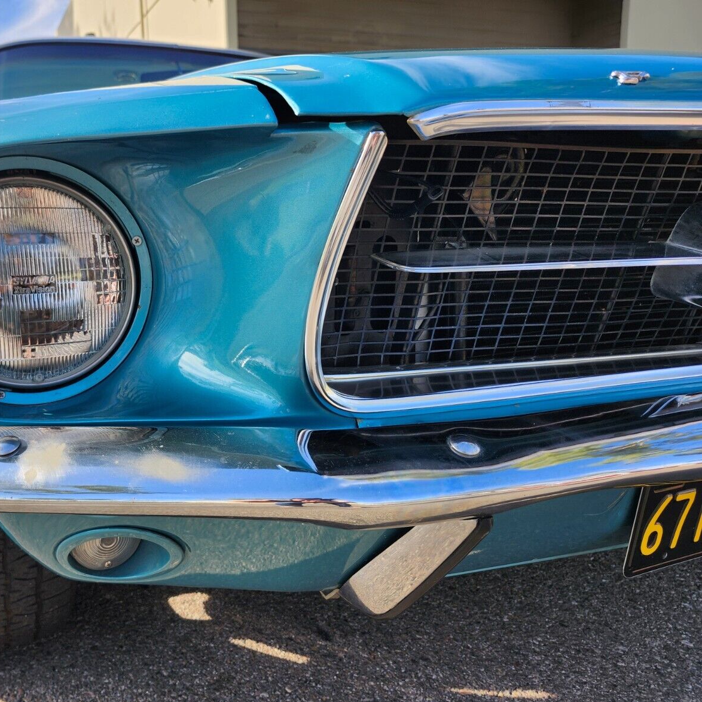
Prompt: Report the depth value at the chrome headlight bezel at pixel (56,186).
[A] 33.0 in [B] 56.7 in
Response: A

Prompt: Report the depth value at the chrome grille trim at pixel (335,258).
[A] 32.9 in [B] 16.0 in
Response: A

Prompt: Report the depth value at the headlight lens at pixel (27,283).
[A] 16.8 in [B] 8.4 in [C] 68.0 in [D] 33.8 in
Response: D

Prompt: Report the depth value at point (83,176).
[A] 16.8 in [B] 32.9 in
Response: B

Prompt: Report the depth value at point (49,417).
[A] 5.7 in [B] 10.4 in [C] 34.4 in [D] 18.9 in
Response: C

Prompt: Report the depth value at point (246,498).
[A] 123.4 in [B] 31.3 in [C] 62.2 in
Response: B

